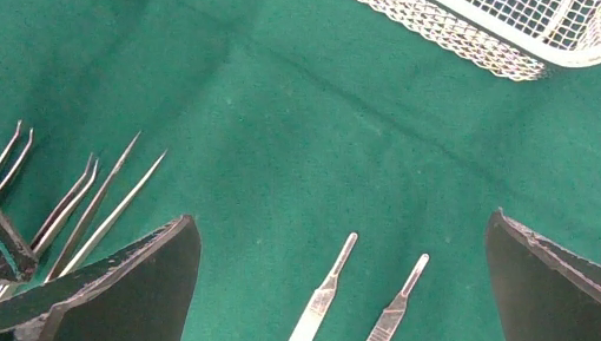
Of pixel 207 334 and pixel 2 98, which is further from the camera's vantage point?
pixel 2 98

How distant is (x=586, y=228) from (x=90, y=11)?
0.932 feet

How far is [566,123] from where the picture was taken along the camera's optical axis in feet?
0.824

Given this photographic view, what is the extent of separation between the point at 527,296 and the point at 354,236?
146 mm

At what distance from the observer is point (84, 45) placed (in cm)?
28.3

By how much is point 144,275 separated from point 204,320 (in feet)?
0.519

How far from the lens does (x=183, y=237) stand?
13.7 centimetres

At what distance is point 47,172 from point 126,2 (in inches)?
3.91

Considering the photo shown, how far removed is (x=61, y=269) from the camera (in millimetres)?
270

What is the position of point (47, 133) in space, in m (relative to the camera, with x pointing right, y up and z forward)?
(-0.132, 0.019, 0.280)

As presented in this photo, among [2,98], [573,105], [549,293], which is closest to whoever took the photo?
[549,293]

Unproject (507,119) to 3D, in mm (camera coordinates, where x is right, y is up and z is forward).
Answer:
(107, 26, 254)

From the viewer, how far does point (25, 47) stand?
11.27 inches

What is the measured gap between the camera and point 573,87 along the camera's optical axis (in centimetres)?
25.3

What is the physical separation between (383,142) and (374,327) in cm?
9.3

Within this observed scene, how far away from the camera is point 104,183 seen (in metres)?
0.273

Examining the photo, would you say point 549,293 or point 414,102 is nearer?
point 549,293

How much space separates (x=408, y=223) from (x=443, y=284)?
3.5 centimetres

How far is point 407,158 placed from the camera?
0.845ft

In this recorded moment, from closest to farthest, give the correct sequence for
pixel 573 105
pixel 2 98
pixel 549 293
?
pixel 549 293 → pixel 573 105 → pixel 2 98

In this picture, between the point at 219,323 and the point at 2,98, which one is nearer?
the point at 219,323

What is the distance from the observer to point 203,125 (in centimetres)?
27.1

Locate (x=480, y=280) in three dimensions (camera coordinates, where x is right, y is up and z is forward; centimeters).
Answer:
(9.0, -5.5, 24.7)
